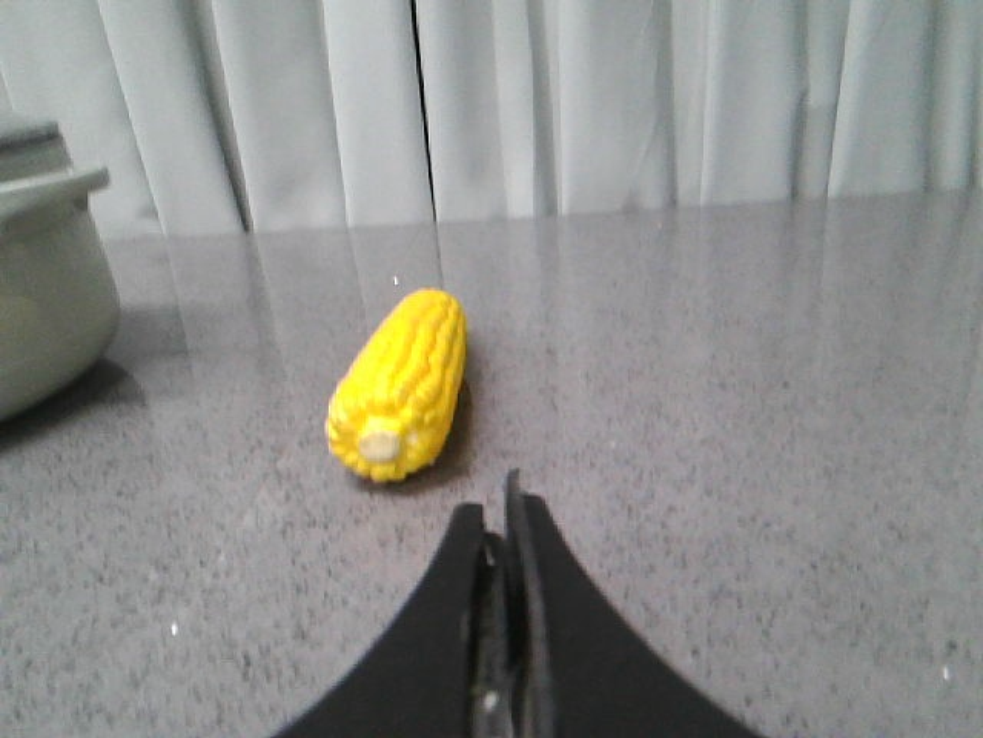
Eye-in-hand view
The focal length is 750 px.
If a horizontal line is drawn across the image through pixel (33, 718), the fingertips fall above it.
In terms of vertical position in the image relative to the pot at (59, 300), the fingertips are further down.
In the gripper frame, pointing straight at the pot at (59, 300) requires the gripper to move down.
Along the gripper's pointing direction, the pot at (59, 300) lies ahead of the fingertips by 27 cm.
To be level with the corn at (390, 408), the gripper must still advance 17 cm.
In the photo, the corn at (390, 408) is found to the left of the gripper.
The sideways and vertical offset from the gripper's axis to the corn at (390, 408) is 4 cm to the left and 5 cm down.
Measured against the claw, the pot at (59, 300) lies left.
